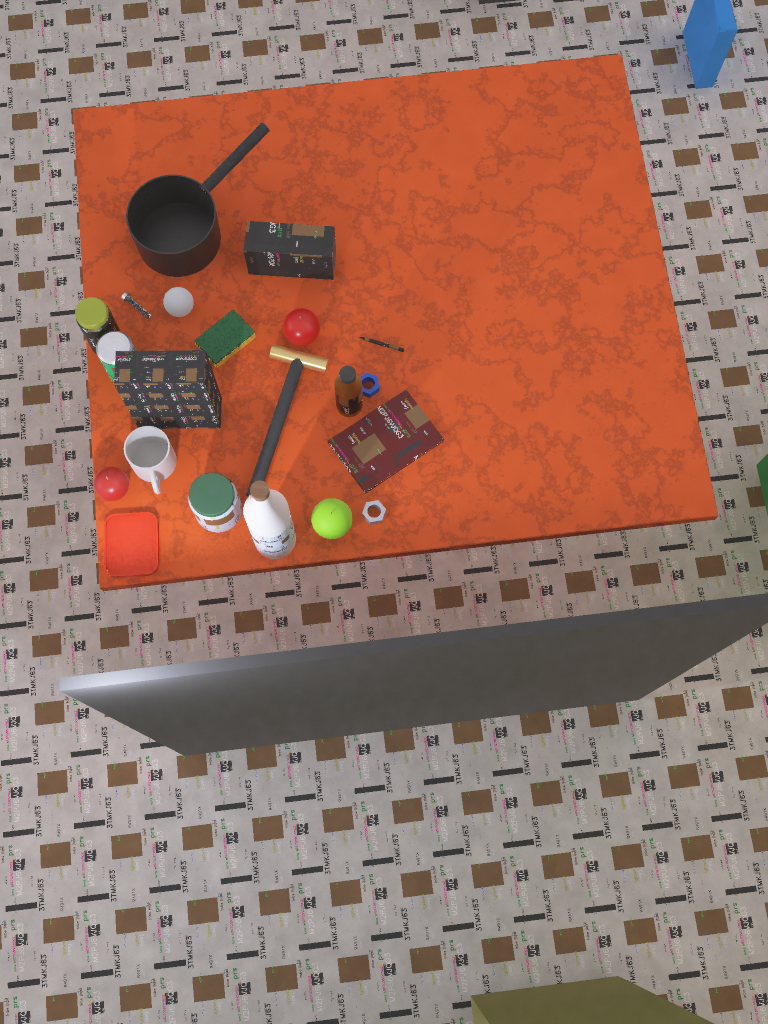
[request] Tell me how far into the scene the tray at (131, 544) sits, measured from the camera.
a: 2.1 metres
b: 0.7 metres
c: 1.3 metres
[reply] a
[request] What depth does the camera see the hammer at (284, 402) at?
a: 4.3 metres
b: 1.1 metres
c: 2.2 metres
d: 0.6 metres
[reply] c
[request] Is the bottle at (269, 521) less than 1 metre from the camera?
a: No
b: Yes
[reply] a
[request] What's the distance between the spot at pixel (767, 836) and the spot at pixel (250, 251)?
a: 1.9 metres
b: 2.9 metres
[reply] a
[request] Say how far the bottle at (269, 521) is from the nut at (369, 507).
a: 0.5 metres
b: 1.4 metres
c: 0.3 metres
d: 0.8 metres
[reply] c
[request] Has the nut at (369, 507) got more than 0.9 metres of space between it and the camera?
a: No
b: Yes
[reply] b
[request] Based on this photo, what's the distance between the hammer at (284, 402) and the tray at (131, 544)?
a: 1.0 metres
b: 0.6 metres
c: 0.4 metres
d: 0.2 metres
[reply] c
